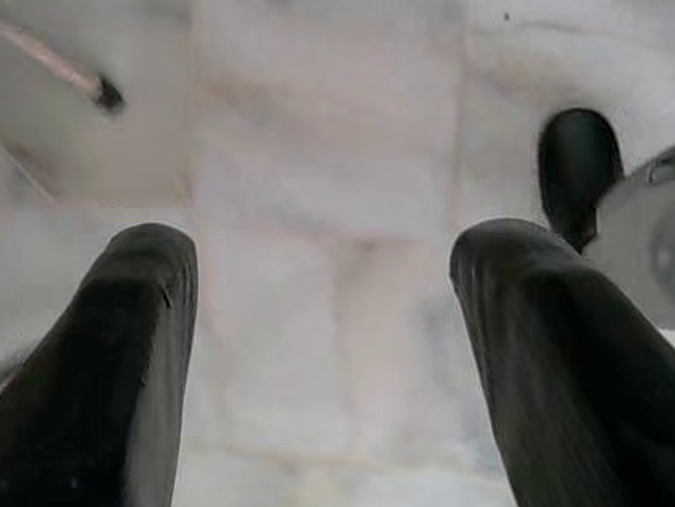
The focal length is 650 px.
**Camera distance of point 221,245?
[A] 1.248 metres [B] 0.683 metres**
[B] 0.683 metres

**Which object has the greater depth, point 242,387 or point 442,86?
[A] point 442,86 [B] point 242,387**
[B] point 242,387

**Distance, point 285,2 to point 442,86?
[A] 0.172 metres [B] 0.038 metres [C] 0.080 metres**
[A] 0.172 metres

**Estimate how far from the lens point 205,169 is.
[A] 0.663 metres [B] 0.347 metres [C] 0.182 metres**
[A] 0.663 metres

